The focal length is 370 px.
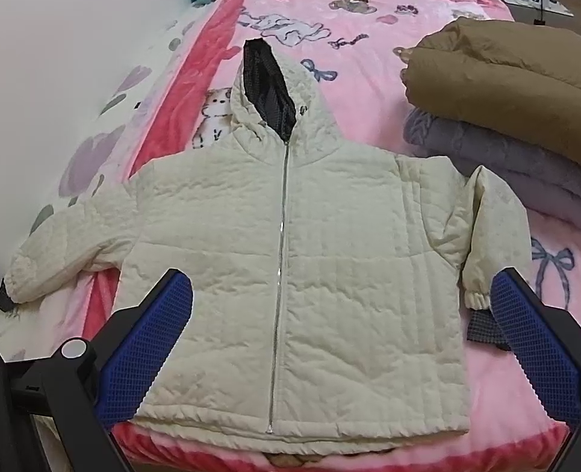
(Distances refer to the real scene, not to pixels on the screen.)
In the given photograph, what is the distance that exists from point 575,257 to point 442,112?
1.241ft

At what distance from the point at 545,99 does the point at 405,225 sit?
314 millimetres

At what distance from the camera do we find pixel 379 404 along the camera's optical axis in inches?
18.26

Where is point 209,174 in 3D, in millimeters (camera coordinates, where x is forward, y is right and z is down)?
(672, -151, -110)

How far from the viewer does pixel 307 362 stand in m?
0.505

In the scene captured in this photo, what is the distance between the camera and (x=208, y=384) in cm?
48.7

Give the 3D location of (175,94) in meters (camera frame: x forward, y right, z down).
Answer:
(0.909, -0.318, -0.364)

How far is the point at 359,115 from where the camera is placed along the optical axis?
0.813 m

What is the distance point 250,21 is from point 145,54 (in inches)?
16.41

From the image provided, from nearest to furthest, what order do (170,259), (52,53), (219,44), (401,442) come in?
(401,442)
(170,259)
(52,53)
(219,44)

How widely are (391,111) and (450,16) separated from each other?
719 millimetres

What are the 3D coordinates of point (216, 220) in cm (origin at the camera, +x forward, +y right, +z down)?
(62.7, -12.7, -2.4)

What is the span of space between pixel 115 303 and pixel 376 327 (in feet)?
1.337

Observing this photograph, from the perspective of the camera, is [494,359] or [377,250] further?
[377,250]

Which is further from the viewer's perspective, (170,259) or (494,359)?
(170,259)

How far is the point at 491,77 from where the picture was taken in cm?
50.2

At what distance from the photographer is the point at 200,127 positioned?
2.700ft

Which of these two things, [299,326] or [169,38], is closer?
[299,326]

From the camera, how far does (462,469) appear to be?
422mm

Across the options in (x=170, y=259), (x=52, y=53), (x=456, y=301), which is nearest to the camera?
(x=456, y=301)

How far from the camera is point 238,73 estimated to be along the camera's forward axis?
2.992 feet

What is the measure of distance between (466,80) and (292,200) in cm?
36.3

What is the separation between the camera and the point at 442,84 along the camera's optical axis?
559mm
